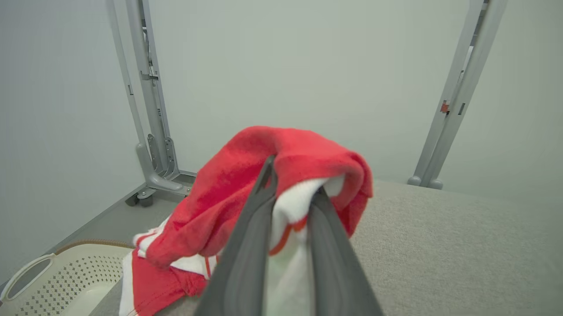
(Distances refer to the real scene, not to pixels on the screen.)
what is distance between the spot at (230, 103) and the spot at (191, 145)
approx. 273 mm

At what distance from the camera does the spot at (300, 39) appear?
approx. 634 mm

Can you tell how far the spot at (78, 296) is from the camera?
approx. 529 mm

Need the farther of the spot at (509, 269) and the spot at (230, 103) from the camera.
the spot at (230, 103)

